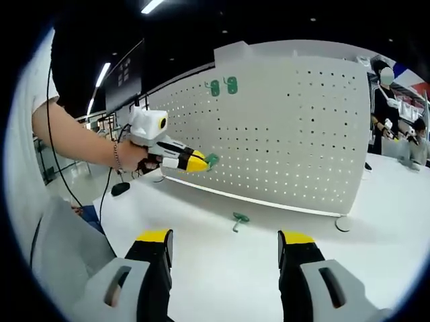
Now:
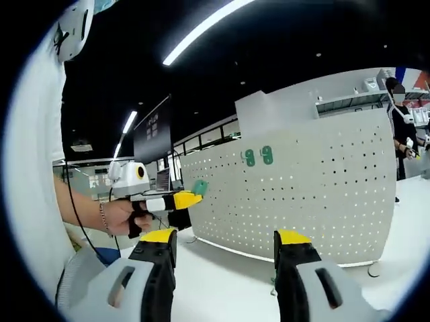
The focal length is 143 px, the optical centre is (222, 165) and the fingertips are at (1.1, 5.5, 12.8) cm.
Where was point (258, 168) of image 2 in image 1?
[222, 98]
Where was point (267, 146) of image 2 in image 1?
[232, 77]
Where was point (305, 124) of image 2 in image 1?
[275, 61]
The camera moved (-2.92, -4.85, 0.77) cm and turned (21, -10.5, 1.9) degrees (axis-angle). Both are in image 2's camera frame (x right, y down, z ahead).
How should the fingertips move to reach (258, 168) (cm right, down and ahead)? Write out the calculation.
Same point in image 1: (222, 98)
Lens distortion: too large to triangulate
Depth ≈ 35.7 cm
Right of the camera ≈ 9.1 cm
Down from the camera ≈ 0.9 cm
Offset = (right, down, depth) − fingertips = (9.1, 0.9, 35.7) − (1.1, 5.5, 12.8) = (8.0, -4.6, 22.9) cm
Would the fingertips close on that exact spot? no
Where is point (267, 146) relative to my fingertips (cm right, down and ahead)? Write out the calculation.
Same point in image 1: (232, 77)
Lens distortion: large, but it has little effect on this depth
Without the rotation = (232, 77) rotated by (-21, 10.5, -1.9) degrees = (254, 136)
Disparity in x = 254 − 267 = -13 px
Pixels from centre = 254 − 222 = 32 px
Depth = (focal length × move right − pixels from centre × move ahead) / disparity = (143 × (-2.92) − 32 × 0.77) / (-13) = (-417.56 − 24.64) / (-13) = -442.2 / (-13) = 34.0 cm
Right of the camera ≈ 11.0 cm
Down from the camera ≈ -4.6 cm
Offset = (right, down, depth) − fingertips = (11.0, -4.6, 34.0) − (1.1, 5.5, 12.8) = (9.9, -10.1, 21.2) cm
Would the fingertips close on that exact spot? no
